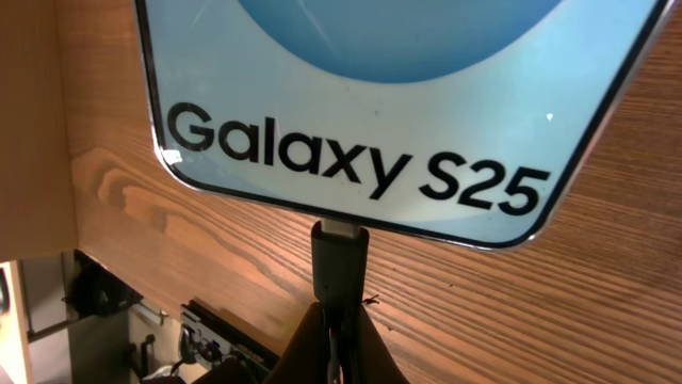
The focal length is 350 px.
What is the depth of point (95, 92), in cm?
57.1
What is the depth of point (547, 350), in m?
0.25
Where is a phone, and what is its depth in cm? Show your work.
Pixel: (394, 115)
Endpoints: (152, 124), (604, 124)
Apparent size = 604 − 152 = 452 px
Actual size ≈ 7.2 cm
Depth = focal length × actual size ÷ apparent size = 350 × 7.2 ÷ 452 = 5.6 cm
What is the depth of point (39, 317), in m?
1.94
